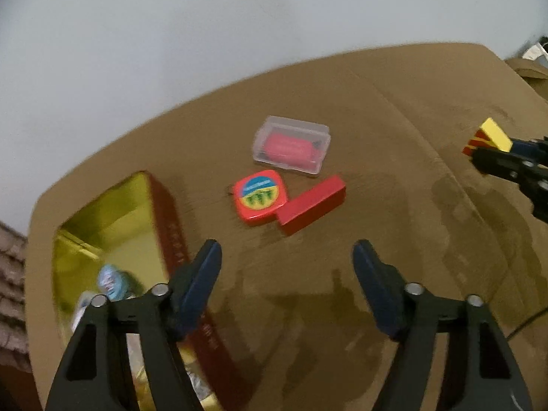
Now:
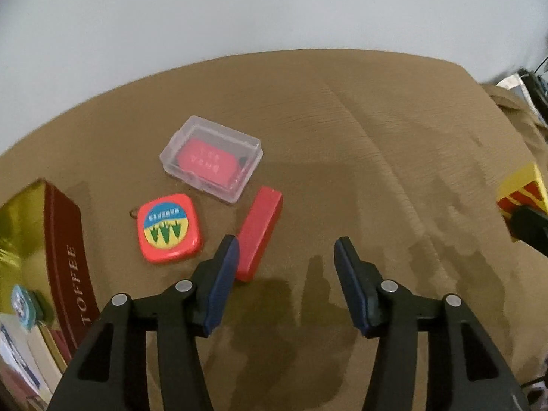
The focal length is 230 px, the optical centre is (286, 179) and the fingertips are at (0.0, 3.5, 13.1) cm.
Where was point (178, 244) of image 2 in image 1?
[271, 204]
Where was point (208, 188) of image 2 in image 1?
[291, 166]
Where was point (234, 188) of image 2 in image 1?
[313, 164]
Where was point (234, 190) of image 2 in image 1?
[314, 165]
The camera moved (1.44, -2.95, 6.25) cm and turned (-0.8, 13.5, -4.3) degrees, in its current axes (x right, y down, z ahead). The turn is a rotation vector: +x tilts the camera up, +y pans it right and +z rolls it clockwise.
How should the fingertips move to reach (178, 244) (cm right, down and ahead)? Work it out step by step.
In image 1: (271, 204)
Lens distortion: too large to triangulate
Depth ≈ 14.6 cm
Right of the camera ≈ -7.7 cm
Down from the camera ≈ 4.6 cm
Offset = (right, down, depth) - fingertips = (-7.7, 4.6, 14.6) - (0.0, 3.5, 13.1) = (-7.7, 1.1, 1.5) cm
Is that point where the fingertips would close? no
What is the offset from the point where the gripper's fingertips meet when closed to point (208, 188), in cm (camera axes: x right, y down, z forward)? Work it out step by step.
In image 1: (291, 166)
Lens distortion: too large to triangulate
Depth ≈ 18.5 cm
Right of the camera ≈ -6.6 cm
Down from the camera ≈ 0.8 cm
Offset = (right, down, depth) - fingertips = (-6.6, 0.8, 18.5) - (0.0, 3.5, 13.1) = (-6.6, -2.7, 5.4) cm
Is that point where the fingertips would close? no
